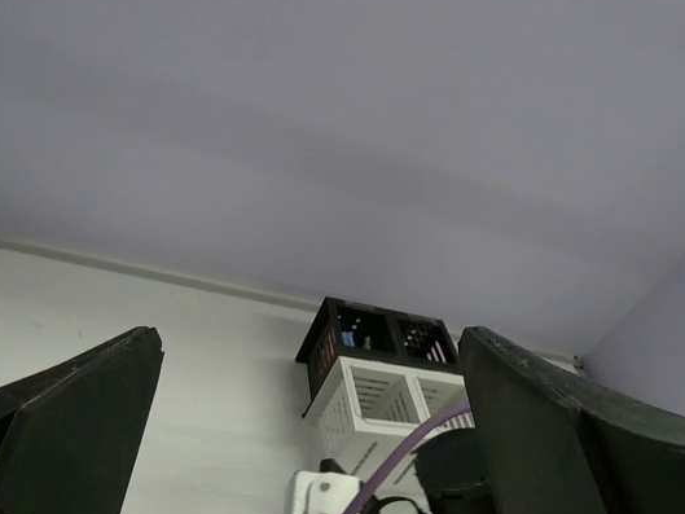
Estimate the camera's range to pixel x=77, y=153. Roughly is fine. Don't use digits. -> sixty-nine centimetres
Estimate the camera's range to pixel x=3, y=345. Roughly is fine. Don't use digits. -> fifty-eight centimetres
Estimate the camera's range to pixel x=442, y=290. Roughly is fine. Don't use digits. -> ninety-four centimetres
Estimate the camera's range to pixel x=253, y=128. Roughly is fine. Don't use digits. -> seventy-one centimetres
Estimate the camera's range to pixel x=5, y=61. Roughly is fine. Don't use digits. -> sixty-one centimetres
